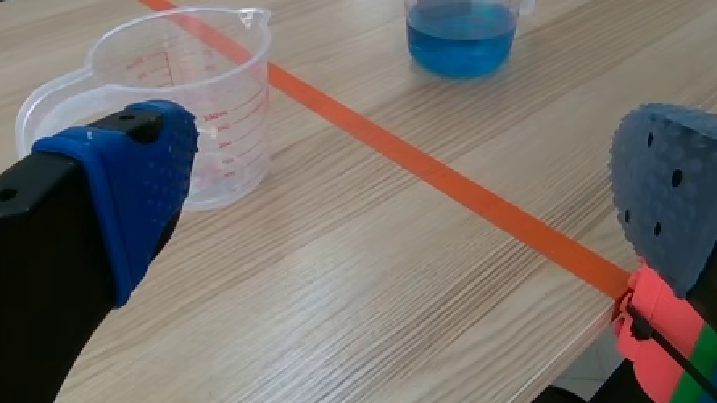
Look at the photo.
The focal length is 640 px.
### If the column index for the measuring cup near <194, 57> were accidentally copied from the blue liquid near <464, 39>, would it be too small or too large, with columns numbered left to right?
too large

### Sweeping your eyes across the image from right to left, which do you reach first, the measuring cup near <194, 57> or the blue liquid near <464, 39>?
the blue liquid

